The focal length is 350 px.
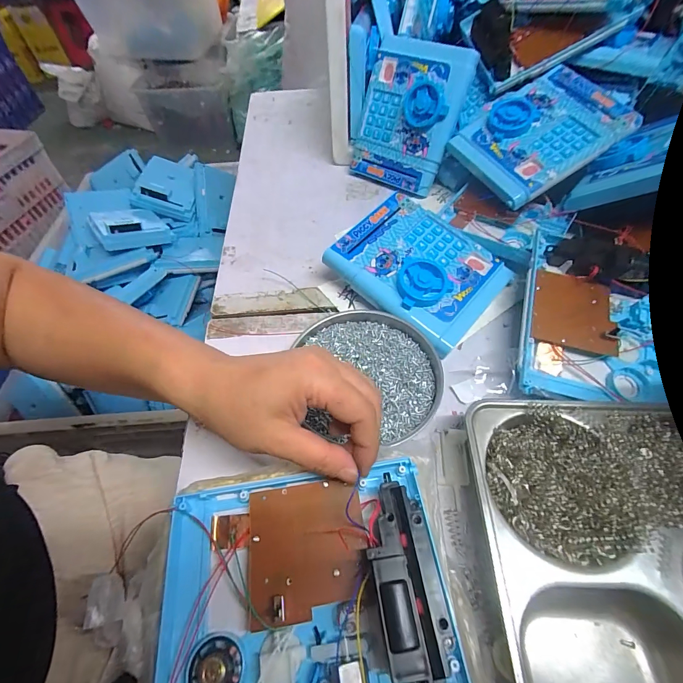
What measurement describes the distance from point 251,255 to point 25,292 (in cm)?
22.1

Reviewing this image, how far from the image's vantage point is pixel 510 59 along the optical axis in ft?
1.427

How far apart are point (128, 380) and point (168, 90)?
7.049 feet

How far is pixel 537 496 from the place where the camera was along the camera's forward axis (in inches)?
9.04

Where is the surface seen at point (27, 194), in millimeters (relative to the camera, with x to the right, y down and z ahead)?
(-1133, -532, 1254)

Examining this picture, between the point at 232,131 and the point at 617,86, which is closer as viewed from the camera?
the point at 617,86

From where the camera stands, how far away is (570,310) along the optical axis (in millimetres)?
320

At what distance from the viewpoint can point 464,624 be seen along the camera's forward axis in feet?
0.655

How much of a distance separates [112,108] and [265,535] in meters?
2.785

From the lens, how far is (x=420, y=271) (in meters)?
0.342

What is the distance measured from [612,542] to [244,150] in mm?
651

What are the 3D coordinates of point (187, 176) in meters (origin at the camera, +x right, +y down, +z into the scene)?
(-0.379, -0.406, 0.853)

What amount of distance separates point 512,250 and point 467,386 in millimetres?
163

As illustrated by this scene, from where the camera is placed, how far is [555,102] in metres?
0.410

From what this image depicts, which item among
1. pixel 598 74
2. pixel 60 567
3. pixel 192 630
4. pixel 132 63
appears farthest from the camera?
pixel 132 63

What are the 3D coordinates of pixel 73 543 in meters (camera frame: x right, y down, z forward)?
(-0.224, 0.169, 0.291)

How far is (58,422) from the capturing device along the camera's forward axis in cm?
58.3

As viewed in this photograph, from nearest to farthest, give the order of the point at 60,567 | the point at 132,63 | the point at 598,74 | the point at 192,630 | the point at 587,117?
the point at 192,630
the point at 60,567
the point at 587,117
the point at 598,74
the point at 132,63

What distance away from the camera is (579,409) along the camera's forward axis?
262 millimetres

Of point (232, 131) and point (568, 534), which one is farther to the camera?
point (232, 131)

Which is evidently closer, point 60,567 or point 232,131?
point 60,567

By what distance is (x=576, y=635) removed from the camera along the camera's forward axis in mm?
212

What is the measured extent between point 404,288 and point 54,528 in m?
0.369
